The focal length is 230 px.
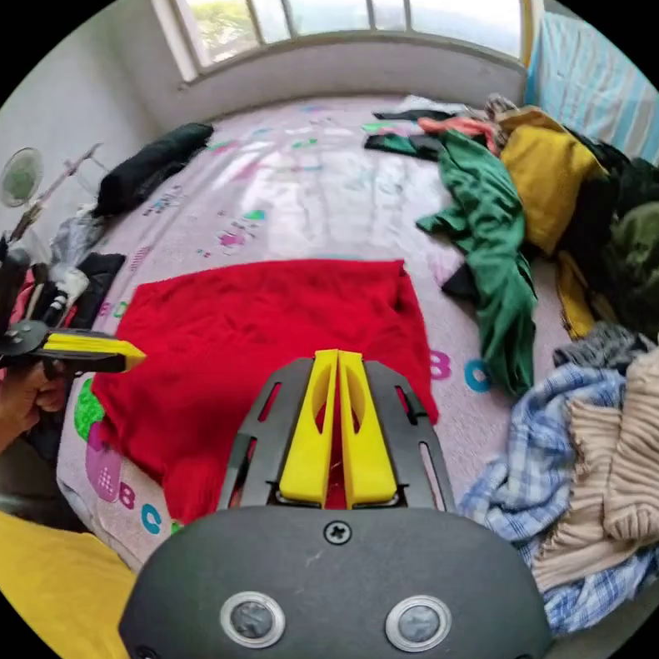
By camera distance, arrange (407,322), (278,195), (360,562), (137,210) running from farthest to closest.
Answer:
(137,210) > (278,195) > (407,322) > (360,562)

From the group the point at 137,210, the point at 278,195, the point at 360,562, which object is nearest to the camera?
the point at 360,562

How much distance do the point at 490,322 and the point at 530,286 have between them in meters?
0.10

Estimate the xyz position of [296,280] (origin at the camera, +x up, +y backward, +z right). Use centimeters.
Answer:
(6.8, -31.7, -4.5)

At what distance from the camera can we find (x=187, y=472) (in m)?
0.20

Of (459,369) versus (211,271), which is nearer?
(459,369)

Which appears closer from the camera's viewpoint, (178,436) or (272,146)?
(178,436)

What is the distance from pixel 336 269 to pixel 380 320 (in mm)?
98

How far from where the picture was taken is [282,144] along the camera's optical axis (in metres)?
0.62

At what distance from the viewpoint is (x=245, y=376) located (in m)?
0.25

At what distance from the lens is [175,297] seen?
0.33m

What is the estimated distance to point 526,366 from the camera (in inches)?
8.30

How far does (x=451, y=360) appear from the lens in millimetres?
252

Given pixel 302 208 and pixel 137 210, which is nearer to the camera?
pixel 302 208

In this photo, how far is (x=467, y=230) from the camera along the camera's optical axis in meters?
0.33

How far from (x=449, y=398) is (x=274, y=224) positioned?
39.2 cm

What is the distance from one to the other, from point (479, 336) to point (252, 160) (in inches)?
29.08

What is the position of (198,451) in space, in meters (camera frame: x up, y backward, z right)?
(-0.133, -0.213, -0.147)

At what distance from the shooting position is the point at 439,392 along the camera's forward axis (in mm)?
236

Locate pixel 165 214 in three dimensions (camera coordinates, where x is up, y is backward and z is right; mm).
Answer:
(326, -512, -446)

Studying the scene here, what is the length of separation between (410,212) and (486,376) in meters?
0.30

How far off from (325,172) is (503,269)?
1.434 ft

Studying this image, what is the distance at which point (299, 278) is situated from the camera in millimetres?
318
